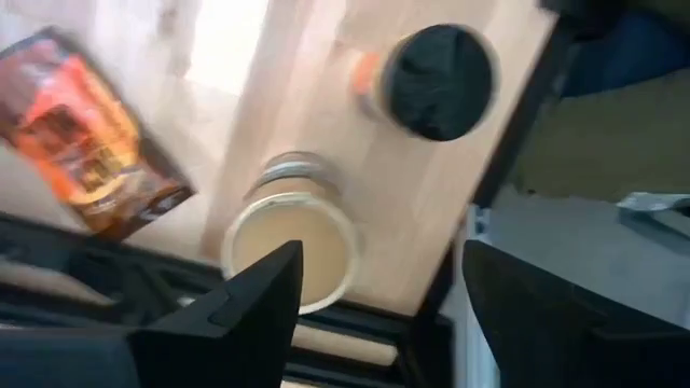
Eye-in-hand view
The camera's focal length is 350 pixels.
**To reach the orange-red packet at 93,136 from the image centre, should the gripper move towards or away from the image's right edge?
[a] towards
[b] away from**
[b] away from

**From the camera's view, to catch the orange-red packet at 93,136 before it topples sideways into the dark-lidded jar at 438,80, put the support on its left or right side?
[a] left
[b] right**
[b] right

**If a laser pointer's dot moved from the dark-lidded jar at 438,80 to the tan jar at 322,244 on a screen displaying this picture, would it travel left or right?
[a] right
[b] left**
[b] left

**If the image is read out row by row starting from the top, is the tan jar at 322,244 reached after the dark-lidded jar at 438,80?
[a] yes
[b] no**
[a] yes

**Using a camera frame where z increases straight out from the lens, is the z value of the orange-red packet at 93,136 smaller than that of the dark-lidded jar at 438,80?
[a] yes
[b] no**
[b] no

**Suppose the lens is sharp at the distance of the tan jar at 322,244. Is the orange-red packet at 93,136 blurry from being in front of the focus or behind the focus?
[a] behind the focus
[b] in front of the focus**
[a] behind the focus

